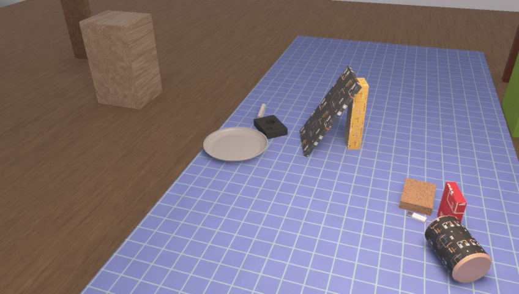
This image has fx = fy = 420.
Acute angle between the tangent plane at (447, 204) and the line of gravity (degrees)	0
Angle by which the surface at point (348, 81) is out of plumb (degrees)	32
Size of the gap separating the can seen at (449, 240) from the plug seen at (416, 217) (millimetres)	55
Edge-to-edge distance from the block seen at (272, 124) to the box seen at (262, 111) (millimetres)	9
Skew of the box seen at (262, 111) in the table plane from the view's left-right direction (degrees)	80
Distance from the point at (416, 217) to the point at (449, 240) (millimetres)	141
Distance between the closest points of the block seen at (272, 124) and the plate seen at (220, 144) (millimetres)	6
